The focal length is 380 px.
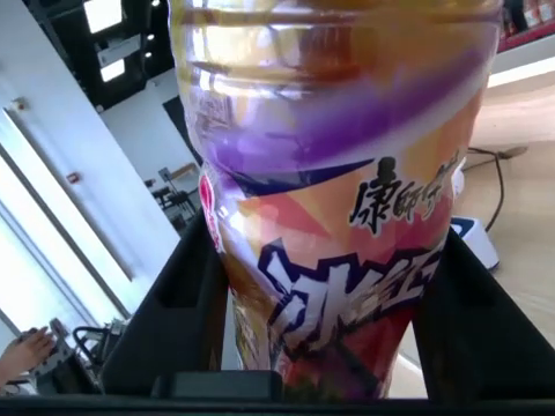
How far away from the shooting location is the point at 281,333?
0.280 feet

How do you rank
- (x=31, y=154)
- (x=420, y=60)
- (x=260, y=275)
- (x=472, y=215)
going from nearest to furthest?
(x=420, y=60) < (x=260, y=275) < (x=472, y=215) < (x=31, y=154)

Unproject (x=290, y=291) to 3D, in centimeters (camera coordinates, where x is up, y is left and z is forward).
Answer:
(-1.7, -0.3, 7.8)

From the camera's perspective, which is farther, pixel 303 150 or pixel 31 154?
pixel 31 154

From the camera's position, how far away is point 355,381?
0.309ft

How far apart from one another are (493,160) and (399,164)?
79.3cm

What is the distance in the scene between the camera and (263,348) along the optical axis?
93mm

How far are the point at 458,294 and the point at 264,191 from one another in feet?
0.160

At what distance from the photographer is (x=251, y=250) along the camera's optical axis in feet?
0.250

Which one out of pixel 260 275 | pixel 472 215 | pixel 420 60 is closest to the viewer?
pixel 420 60

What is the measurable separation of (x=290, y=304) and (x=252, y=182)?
2.8 cm

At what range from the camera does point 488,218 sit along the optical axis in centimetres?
57.5

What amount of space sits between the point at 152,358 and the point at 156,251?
3029 mm

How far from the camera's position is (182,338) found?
0.241 feet

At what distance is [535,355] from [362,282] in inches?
1.28

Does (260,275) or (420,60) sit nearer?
(420,60)

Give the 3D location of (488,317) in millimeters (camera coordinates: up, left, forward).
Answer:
(-22, -41, 74)

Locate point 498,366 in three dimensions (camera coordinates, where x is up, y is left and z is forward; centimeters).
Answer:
(-2.8, -3.8, 6.5)

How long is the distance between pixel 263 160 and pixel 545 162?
0.724 m

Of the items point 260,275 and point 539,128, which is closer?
point 260,275

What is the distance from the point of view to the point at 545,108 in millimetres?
657

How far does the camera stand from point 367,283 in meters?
0.076

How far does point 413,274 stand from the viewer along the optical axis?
79mm
